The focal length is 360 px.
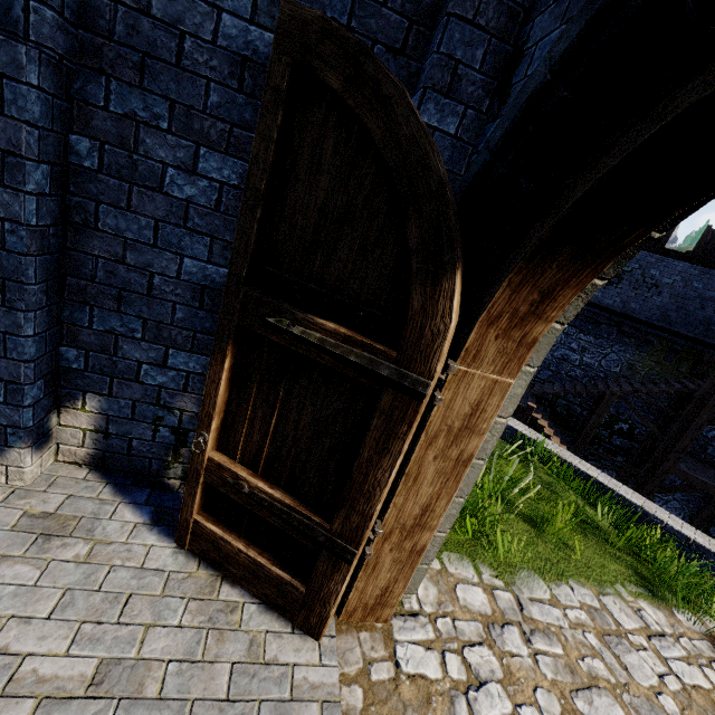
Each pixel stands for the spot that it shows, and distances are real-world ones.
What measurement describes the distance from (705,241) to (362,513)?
65.3 feet

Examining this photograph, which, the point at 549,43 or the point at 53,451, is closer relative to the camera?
the point at 549,43

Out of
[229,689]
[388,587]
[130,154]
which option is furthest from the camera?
[388,587]

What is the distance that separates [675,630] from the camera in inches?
147

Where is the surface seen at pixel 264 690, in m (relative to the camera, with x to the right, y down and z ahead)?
(-0.57, 2.02, 2.17)

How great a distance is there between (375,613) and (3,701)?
7.07 ft

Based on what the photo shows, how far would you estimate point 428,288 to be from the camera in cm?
170

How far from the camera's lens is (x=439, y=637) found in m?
2.84

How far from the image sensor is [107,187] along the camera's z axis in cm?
241

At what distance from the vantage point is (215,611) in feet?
8.13

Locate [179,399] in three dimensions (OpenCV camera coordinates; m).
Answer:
(-1.53, 0.36, 3.07)

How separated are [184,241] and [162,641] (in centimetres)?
264

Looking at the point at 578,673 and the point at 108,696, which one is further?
the point at 578,673

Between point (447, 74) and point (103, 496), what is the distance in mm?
4032

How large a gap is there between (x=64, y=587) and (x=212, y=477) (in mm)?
1120

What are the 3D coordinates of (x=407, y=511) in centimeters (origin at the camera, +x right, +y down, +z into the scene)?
(33, 102, 238)

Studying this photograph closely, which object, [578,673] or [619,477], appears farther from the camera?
[619,477]

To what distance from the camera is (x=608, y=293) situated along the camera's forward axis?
1580 centimetres

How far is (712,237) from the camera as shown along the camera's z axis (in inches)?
575

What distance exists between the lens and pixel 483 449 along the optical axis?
2531mm

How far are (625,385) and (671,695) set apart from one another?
13.5 m

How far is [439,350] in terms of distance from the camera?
5.72 ft

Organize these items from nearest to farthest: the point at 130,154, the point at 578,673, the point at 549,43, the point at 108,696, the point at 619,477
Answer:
the point at 549,43 < the point at 108,696 < the point at 130,154 < the point at 578,673 < the point at 619,477
